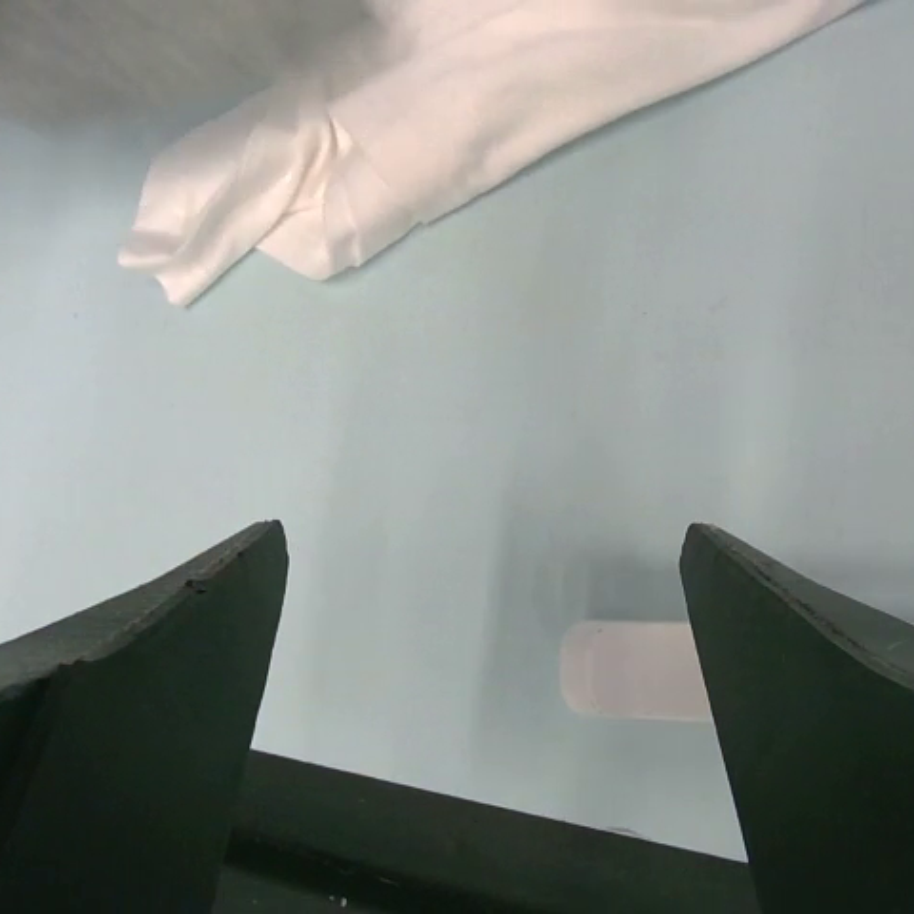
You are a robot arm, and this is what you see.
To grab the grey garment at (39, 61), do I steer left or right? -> left
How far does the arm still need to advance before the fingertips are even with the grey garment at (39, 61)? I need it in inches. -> 13.7
